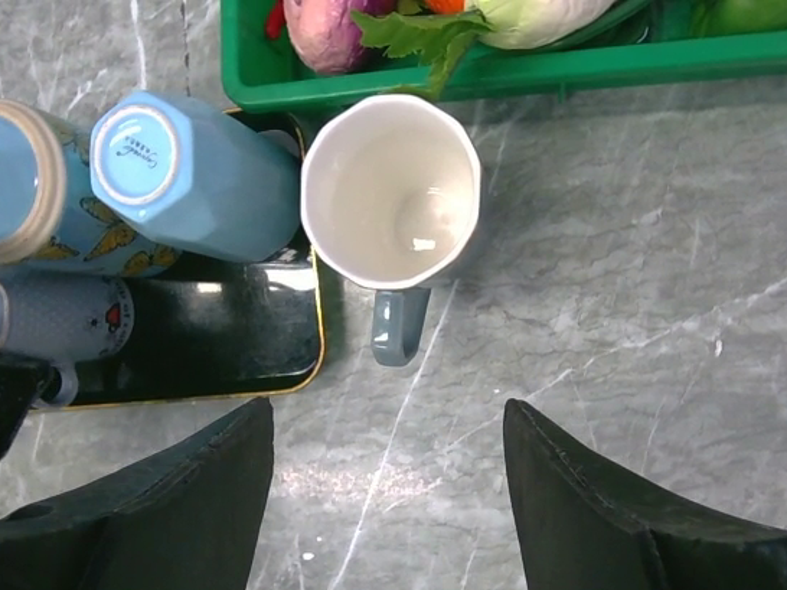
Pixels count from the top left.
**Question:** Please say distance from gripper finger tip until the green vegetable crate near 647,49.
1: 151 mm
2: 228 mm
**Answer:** 2

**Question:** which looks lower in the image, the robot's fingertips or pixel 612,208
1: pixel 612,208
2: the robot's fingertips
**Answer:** 2

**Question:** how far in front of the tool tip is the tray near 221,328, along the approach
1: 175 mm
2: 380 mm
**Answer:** 1

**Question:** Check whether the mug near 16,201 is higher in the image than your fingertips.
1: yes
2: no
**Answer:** 1

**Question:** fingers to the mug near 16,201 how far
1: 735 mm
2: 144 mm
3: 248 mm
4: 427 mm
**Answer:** 3

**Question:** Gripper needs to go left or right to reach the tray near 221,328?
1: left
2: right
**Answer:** 1

